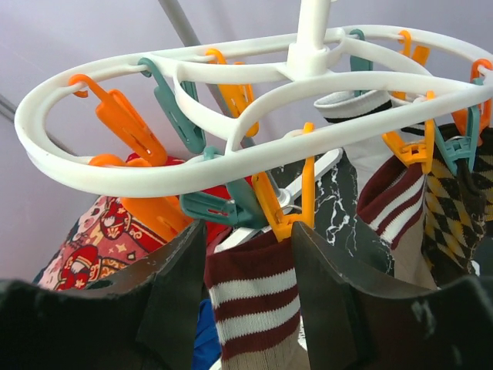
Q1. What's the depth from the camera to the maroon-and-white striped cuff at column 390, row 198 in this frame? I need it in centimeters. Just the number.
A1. 23.5

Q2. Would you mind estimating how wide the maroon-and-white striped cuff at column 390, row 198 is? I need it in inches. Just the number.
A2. 2.4

